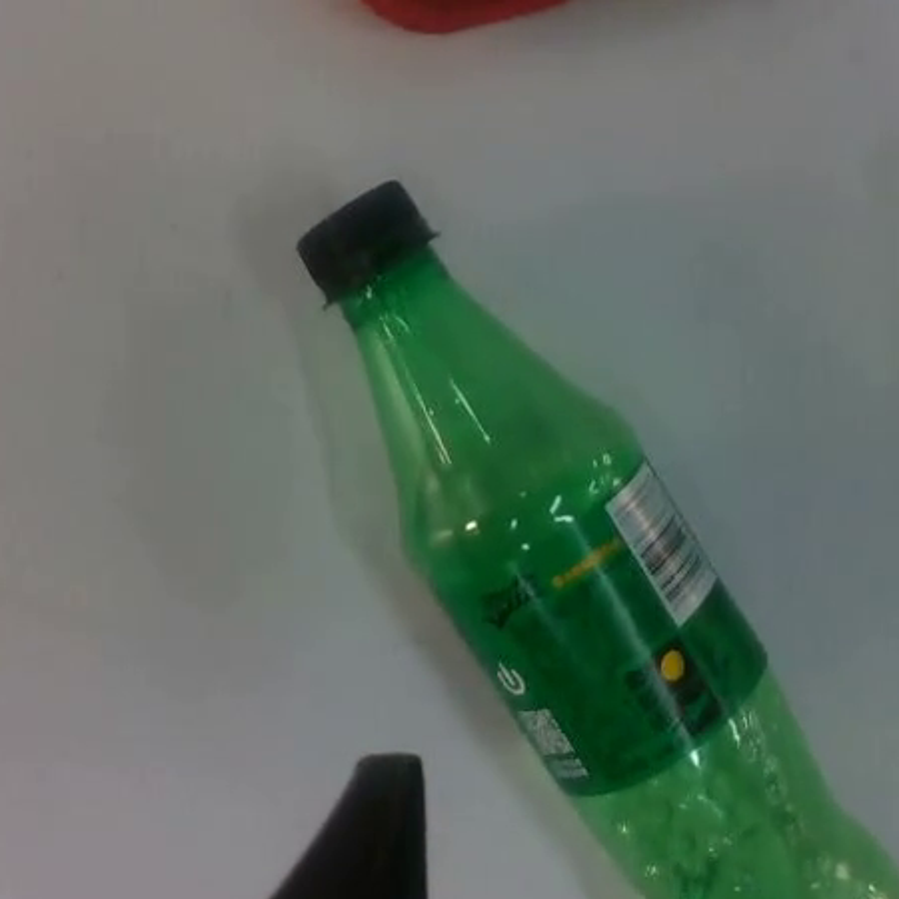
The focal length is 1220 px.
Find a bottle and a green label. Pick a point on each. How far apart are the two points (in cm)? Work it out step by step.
Bottle: pixel (548, 538), depth: about 27.0 cm
Green label: pixel (616, 644), depth: about 27.1 cm
Offset across the image: about 2.8 cm
Depth offset = 27.1 - 27.0 = 0.1 cm
Distance = sqrt(offset across the image^2 + depth offset^2) = sqrt(2.8^2 + 0.1^2) = 2.8 cm
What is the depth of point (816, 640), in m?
0.357
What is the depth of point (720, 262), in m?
0.351
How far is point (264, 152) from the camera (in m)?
0.310
